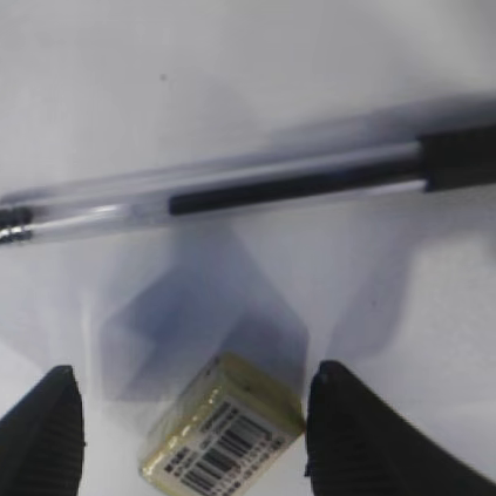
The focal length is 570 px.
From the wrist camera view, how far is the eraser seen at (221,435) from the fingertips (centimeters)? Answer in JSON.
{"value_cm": 1.3}
